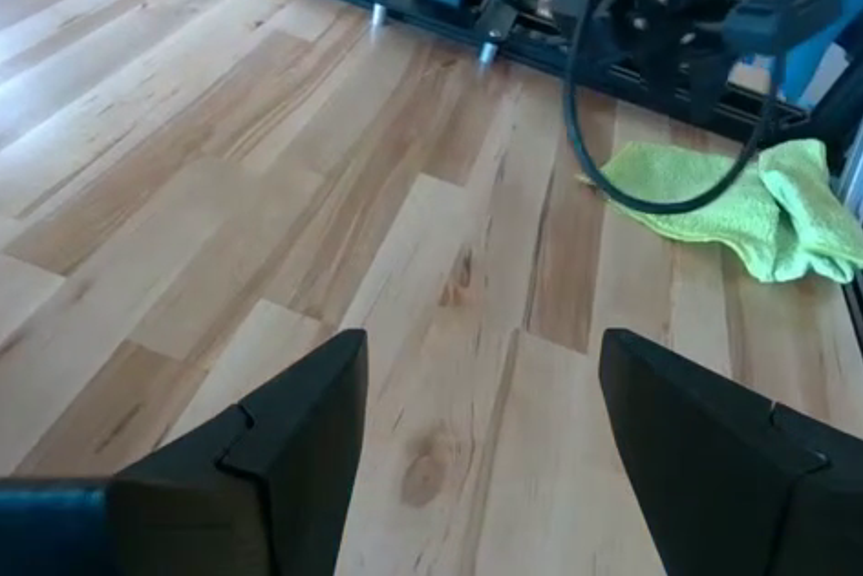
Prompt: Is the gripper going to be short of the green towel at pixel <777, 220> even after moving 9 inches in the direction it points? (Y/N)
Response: Y

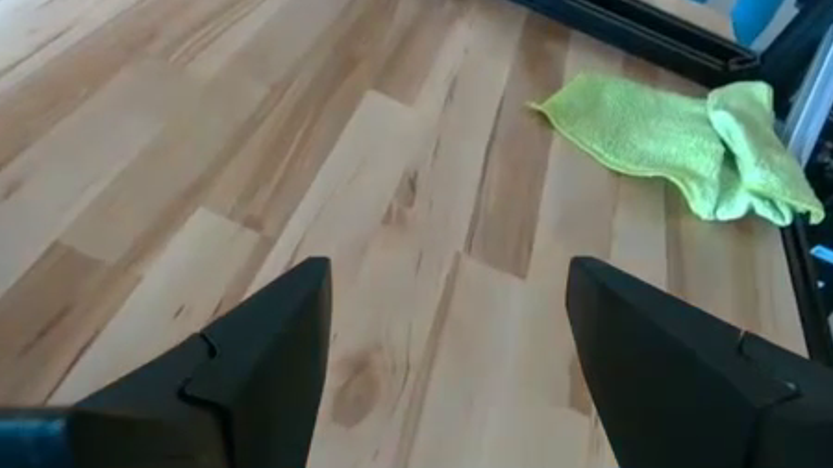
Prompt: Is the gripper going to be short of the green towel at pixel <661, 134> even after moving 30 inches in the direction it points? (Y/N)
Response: N

